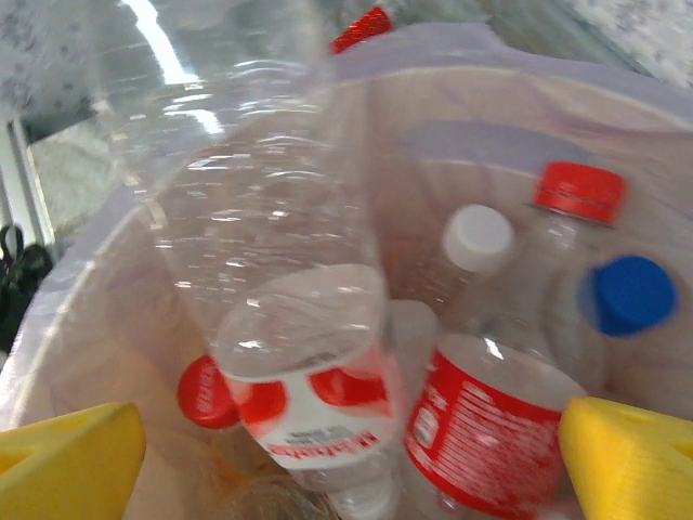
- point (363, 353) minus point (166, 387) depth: -43 millimeters
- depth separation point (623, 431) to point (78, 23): 448 millimeters
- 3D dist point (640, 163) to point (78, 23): 632 millimeters
